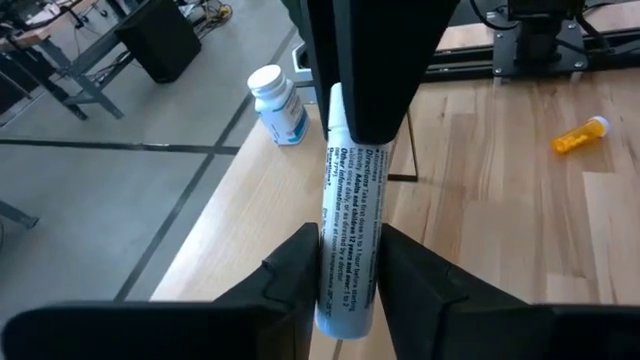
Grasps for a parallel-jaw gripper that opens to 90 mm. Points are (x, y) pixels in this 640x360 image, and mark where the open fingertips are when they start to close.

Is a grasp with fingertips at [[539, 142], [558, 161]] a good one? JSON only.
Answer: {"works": false, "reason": "misses"}

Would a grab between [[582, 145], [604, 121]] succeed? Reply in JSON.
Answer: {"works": false, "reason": "finger_hits_object"}

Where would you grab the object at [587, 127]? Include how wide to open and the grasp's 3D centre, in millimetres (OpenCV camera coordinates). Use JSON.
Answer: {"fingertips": [[568, 122], [600, 151]], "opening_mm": 62, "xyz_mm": [351, -62, 431]}

